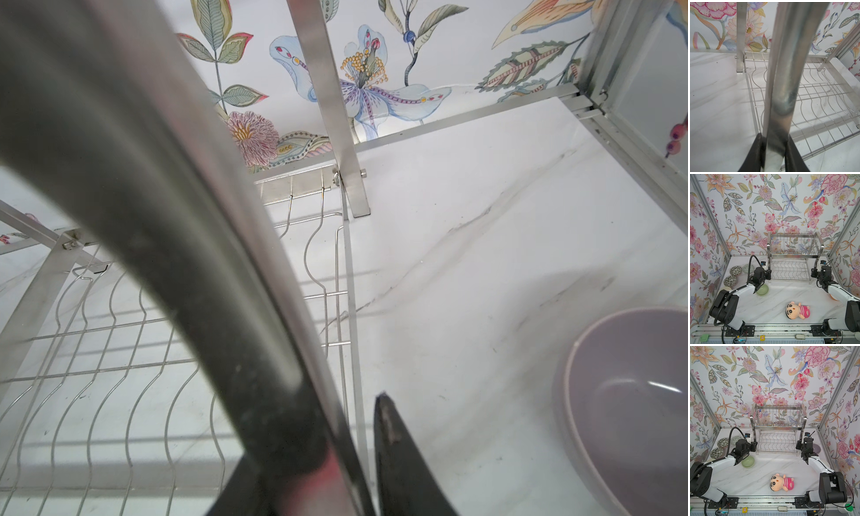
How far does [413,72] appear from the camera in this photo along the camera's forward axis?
1.258 feet

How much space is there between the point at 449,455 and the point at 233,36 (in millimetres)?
442

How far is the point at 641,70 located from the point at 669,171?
0.113 m

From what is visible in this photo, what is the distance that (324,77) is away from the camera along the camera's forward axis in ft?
0.716

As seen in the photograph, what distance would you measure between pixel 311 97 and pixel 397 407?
365 millimetres

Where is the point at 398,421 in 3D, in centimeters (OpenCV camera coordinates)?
(1.4, 4.0, 8.1)

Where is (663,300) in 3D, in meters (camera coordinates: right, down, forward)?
(0.236, 0.029, 0.234)

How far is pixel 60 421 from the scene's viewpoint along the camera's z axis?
11.29 inches

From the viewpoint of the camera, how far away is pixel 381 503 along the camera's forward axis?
0.076 metres

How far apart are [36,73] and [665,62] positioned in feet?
1.642

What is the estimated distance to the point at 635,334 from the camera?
0.594 ft

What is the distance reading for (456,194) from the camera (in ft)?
1.070

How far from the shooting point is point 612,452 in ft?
0.630

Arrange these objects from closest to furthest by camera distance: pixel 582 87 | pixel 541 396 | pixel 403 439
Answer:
1. pixel 403 439
2. pixel 541 396
3. pixel 582 87

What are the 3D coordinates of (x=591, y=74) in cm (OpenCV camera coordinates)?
(30.8, -21.5, 37.5)

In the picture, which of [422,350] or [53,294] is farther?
[53,294]

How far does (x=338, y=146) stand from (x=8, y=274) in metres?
0.593

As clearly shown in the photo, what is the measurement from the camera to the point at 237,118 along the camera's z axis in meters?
0.406

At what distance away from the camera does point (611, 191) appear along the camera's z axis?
287mm

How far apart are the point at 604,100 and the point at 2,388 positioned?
2.435 feet

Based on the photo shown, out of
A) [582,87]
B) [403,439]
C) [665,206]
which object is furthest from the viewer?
[582,87]

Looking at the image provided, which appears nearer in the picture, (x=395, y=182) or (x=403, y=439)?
(x=403, y=439)

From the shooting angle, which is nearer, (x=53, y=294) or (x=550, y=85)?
(x=53, y=294)
